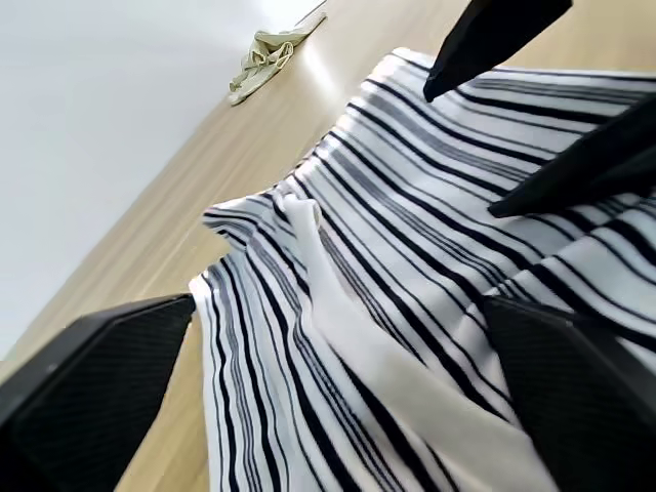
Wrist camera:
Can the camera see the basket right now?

Nope.

